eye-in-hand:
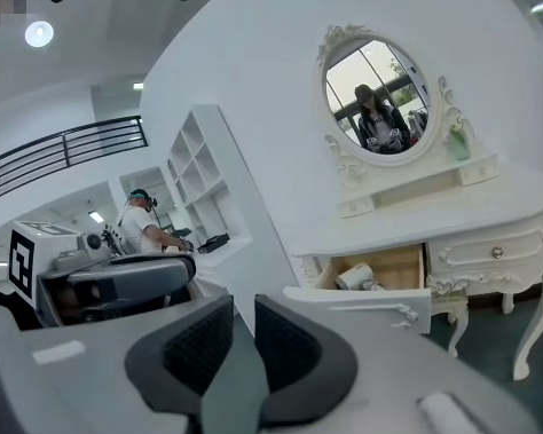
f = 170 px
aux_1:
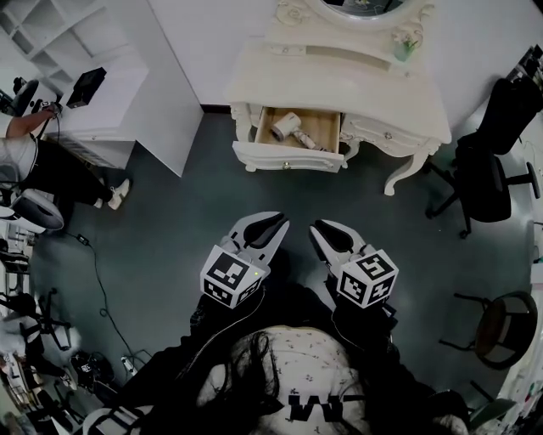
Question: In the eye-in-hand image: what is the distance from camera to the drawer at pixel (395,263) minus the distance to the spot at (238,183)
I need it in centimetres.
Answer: Approximately -70.2 cm.

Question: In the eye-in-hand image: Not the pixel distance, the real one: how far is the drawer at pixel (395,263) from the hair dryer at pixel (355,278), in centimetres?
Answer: Approximately 17.9 cm.

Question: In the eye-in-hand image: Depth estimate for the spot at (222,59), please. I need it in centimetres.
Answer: Looks like 100.1 cm.

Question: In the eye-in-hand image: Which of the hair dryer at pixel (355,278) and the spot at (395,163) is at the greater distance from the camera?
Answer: The spot at (395,163) sits farther back.

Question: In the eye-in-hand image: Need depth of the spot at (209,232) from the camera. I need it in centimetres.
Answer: Maybe 170.6 cm.

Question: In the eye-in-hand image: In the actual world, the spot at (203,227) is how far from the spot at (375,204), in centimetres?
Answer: Roughly 161.5 cm.

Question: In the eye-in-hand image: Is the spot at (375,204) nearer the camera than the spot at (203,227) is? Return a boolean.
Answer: true

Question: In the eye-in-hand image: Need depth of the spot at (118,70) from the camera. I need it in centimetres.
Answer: Roughly 205.6 cm.

